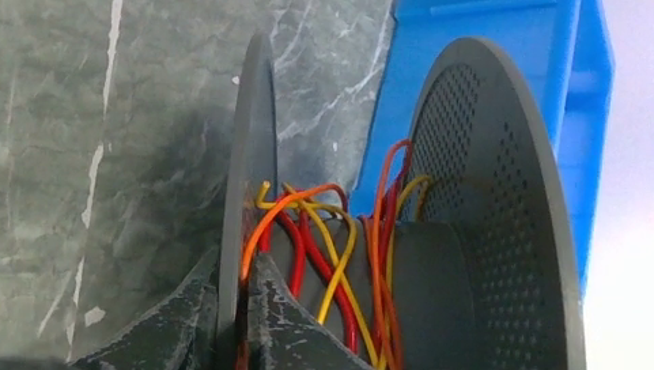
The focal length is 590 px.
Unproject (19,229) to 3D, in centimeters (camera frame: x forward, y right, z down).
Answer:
(18.2, -10.1, 1.4)

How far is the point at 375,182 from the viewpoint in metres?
0.361

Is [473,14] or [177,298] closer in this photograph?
[177,298]

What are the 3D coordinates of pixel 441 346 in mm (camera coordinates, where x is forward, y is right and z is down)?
(162, 31, 44)

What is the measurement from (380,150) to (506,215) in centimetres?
22.8

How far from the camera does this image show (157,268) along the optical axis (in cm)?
23.4

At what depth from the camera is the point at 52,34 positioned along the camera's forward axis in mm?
189

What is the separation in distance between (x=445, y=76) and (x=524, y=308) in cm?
7.7

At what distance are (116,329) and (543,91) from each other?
24.5 cm

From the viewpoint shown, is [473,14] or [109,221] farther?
[473,14]

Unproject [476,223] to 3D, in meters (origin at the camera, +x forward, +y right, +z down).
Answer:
(0.157, 0.038, 0.010)

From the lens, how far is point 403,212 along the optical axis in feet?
0.676

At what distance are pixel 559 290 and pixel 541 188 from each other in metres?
0.022

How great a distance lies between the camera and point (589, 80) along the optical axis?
0.457m

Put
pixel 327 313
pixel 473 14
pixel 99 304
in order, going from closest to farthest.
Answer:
pixel 327 313 → pixel 99 304 → pixel 473 14

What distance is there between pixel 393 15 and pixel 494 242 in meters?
0.280

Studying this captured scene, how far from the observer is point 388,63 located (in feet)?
1.287

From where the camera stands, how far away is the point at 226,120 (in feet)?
0.874

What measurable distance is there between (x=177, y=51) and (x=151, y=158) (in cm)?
4.6

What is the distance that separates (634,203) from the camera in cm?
71.3

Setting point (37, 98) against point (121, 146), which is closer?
point (37, 98)

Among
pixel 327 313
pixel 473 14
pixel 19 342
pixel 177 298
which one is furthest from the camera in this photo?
pixel 473 14

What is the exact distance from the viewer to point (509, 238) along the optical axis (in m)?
0.140
